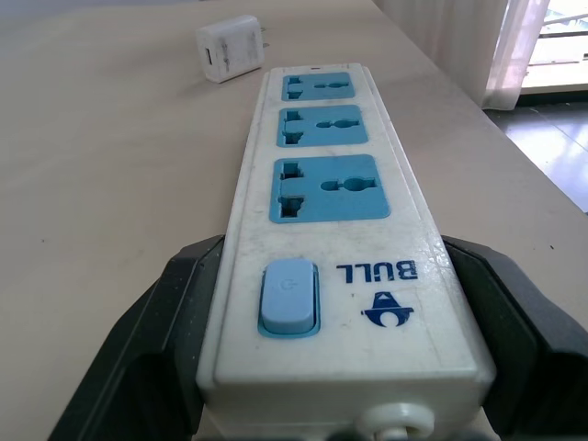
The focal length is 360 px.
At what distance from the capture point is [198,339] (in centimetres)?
6.7

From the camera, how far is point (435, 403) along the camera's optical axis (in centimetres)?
6.6

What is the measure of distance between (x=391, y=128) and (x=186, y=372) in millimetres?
108

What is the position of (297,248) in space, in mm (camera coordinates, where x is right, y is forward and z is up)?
(1, 85, -6)

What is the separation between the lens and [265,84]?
0.18 m

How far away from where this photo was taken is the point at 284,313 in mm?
68

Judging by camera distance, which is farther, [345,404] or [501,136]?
[501,136]

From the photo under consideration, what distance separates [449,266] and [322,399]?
3.9 cm

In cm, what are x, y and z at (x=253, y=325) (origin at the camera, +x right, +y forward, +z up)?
(-0.8, 7.0, -2.0)

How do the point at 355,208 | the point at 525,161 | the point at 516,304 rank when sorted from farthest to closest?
the point at 525,161
the point at 355,208
the point at 516,304

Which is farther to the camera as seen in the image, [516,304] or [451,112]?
[451,112]

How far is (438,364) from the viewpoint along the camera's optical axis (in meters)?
0.06

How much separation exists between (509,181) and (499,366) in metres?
0.11

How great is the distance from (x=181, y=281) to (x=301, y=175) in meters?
0.06

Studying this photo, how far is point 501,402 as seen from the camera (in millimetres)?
63

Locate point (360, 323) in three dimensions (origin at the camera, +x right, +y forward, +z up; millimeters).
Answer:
(13, 69, -19)

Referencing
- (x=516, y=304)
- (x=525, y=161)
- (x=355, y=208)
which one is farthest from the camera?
(x=525, y=161)

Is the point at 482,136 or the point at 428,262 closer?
the point at 428,262

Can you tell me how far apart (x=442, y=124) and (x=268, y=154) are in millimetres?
111

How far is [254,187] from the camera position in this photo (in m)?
0.11

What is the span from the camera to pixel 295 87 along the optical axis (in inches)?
6.75

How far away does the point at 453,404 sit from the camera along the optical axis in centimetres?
6.6

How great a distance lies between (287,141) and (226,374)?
0.306 ft
